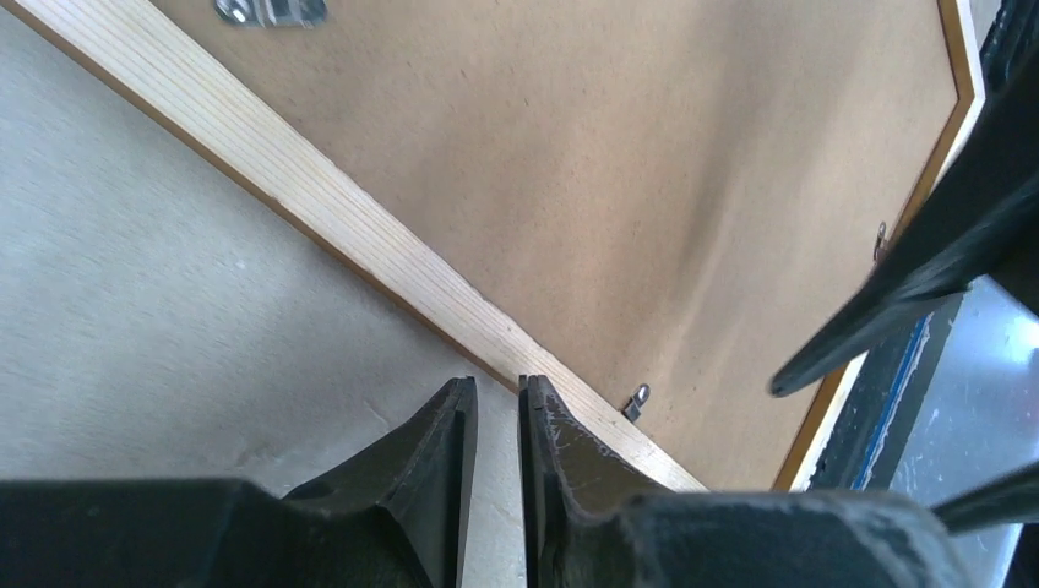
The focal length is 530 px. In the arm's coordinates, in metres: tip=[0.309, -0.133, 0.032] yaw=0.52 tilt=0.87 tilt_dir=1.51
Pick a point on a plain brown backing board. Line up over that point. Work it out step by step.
Plain brown backing board: at (647, 158)
Spot straight below the gripper: (488, 382)
Offset right in the image ≈ 0.068 m
Offset up in the image ≈ 0.068 m
Image right, in the arm's axes = (cos(yaw), sin(yaw)) = (cos(0.52), sin(0.52)) = (0.868, 0.497)
Image up, in the arm's axes = (-sin(yaw), cos(yaw)) = (-0.497, 0.868)
Move = offset right * image right + offset up * image up = 0.068 * (0.868, 0.497) + 0.068 * (-0.497, 0.868) = (0.025, 0.093) m
Target = tip + move = (0.309, -0.133) + (0.025, 0.093) = (0.334, -0.040) m
Length of the move = sqrt(0.025^2 + 0.093^2) = 0.096 m
Lined up already (within 0.02 m)? 0.096 >= 0.02, so no
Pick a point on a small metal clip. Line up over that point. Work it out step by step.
Small metal clip: at (632, 409)
Spot straight below the gripper: (488, 382)
Offset right in the image ≈ 0.067 m
Offset up in the image ≈ -0.024 m
Image right, in the arm's axes = (cos(yaw), sin(yaw)) = (cos(0.52), sin(0.52)) = (0.868, 0.497)
Image up, in the arm's axes = (-sin(yaw), cos(yaw)) = (-0.497, 0.868)
Move = offset right * image right + offset up * image up = 0.067 * (0.868, 0.497) + (-0.024) * (-0.497, 0.868) = (0.070, 0.012) m
Target = tip + move = (0.309, -0.133) + (0.070, 0.012) = (0.379, -0.121) m
Length of the move = sqrt(0.070^2 + 0.012^2) = 0.071 m
Lined up already (within 0.02 m)? 0.071 >= 0.02, so no
